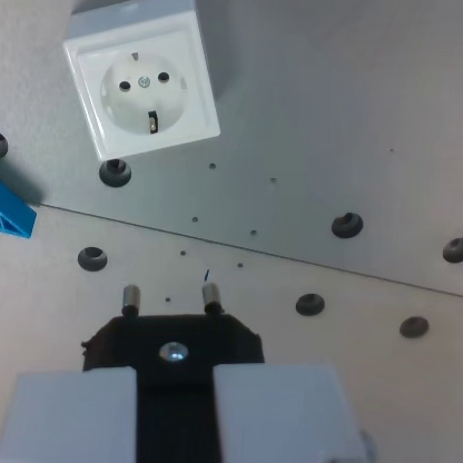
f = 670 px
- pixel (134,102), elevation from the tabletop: 1.3 in
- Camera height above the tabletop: 13.2 in
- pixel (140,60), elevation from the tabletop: 1.6 in
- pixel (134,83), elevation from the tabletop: 1.3 in
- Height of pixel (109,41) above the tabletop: 1.8 in
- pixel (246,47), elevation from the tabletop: 0.0 in
